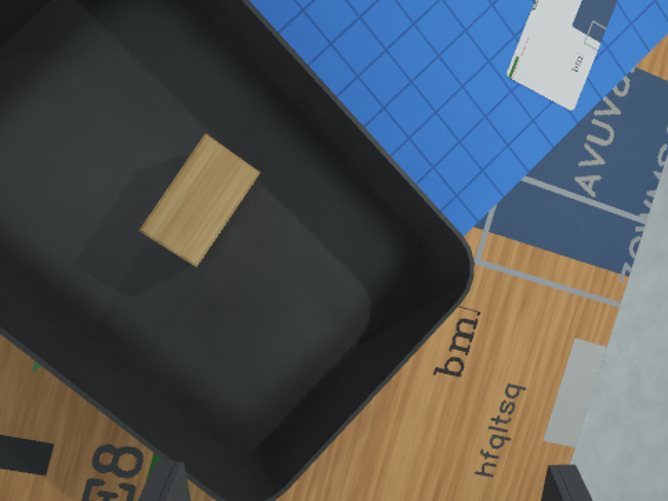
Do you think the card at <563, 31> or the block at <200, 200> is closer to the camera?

block

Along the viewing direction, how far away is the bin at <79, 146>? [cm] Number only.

30.1

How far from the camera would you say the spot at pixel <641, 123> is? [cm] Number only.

37.1

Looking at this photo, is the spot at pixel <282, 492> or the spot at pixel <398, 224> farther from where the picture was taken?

spot at pixel <398, 224>

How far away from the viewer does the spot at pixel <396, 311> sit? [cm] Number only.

33.3

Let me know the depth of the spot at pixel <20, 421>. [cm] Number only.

30.5

